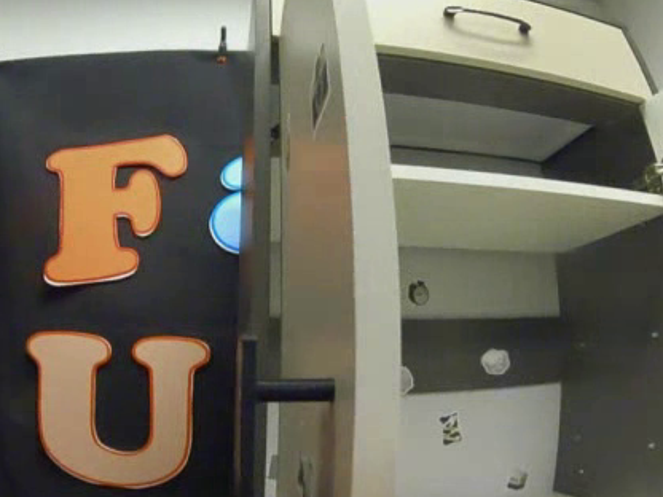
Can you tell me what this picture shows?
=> It shows an open cabinet with a pale shelf inside, next to a black surface with big orange-edged letters on it.
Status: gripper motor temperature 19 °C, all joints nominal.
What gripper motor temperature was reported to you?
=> The reported gripper motor temperature is 19 °C.
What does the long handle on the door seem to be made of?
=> It looks like it's made of dark metal, though it could be painted plastic.
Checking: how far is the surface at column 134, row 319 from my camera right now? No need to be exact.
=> 0.86 m
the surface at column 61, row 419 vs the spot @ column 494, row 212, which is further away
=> the surface at column 61, row 419
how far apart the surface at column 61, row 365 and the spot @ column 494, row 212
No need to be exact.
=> 0.77 m
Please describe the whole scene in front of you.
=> An open cabinet with a light shelf and dark panels fills the right side, with its door standing edge-on near the middle. A cream panel with a dark curved handle is above the shelf, and a few small pictures or stickers are on the surfaces inside. On the left, large letters and part of a blue shape stand out against a black background.
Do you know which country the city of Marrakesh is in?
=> Marrakesh is in Morocco.
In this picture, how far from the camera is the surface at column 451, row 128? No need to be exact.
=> 0.71 m
